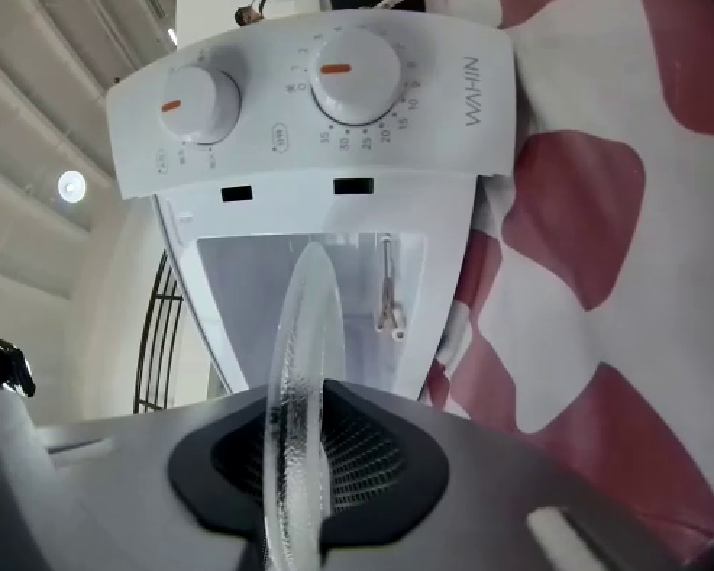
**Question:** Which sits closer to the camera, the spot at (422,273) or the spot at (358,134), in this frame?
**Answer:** The spot at (358,134) is the nearer one.

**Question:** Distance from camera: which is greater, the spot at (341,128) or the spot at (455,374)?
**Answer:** It's the spot at (455,374).

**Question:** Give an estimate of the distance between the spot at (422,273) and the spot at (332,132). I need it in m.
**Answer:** ~0.112m

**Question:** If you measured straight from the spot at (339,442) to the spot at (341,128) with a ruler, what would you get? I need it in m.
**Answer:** I get 0.144m.

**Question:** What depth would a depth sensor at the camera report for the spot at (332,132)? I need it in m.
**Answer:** Maybe 0.088m.

